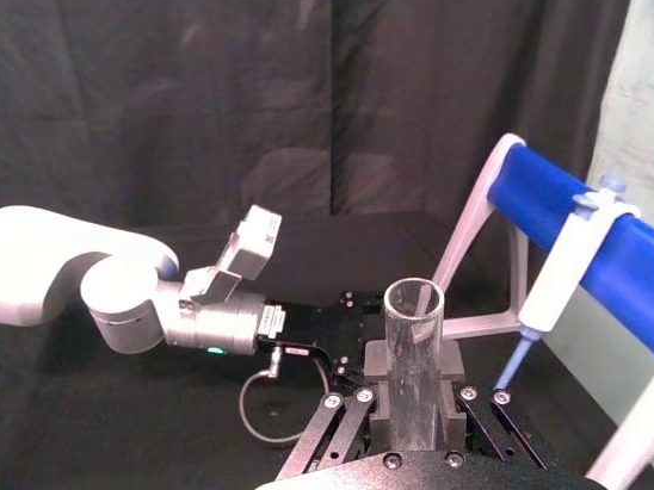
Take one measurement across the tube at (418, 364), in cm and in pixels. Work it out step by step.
Physical span ≈ 1.5 cm
Edge pixels: (388, 364), (439, 364)
Span in pixels = 439 − 388 = 51 px
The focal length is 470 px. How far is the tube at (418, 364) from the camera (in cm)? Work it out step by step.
Distance from the camera = focal length × physical span ÷ span in pixels = 470 × 1.5 ÷ 51 = 13.8 cm
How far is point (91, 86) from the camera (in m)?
0.675
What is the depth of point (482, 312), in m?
0.664
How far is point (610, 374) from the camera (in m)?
0.903
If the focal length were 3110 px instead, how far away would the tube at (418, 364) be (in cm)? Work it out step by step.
Distance from the camera = focal length × physical span ÷ span in pixels = 3110 × 1.5 ÷ 51 = 91.5 cm
